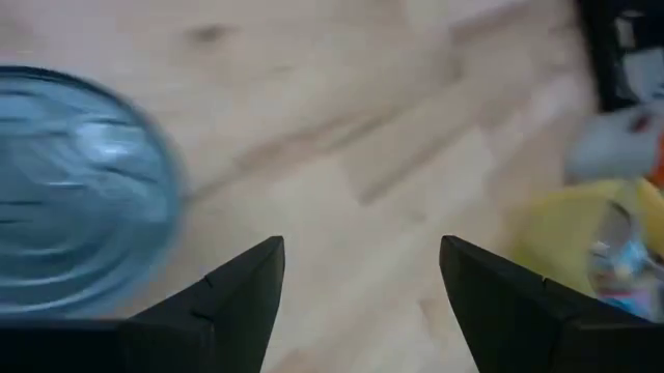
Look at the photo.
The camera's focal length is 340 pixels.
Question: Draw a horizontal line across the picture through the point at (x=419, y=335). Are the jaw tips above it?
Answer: Yes.

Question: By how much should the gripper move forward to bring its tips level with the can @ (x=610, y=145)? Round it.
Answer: 0.27 m.

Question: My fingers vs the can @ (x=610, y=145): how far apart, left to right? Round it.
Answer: 0.30 m right.

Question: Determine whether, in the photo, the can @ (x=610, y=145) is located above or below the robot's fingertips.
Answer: Above.

